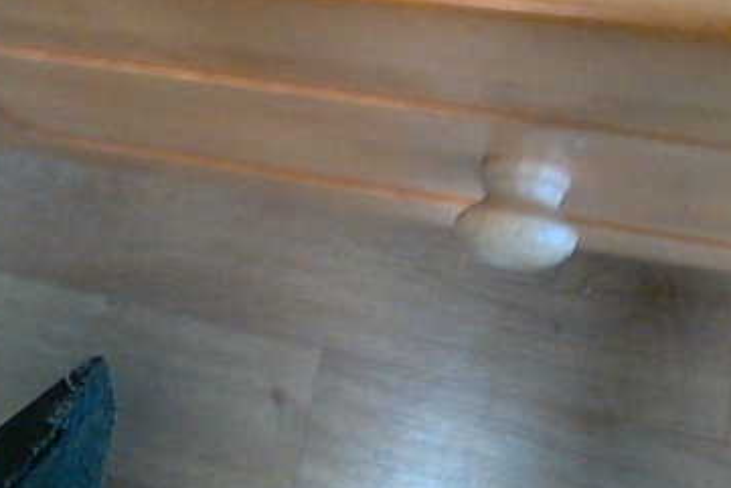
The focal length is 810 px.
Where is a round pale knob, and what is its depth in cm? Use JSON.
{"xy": [515, 229], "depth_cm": 16.1}
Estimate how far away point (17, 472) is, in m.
0.078
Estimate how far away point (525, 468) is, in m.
0.469
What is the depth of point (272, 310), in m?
0.524
